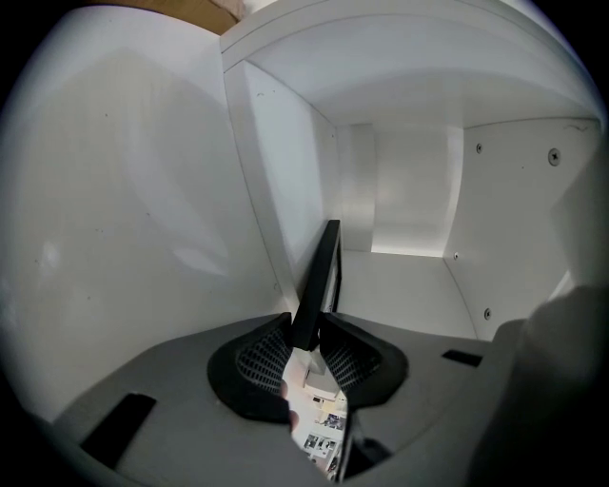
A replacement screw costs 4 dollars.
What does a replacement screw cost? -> 4 dollars
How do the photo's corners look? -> Dark, from the fisheye lens
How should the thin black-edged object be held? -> Gently, without bending it
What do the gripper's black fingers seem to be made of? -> They seem to be made of flexible plastic or rubber.
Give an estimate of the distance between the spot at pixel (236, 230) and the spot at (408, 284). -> 26.9 centimetres
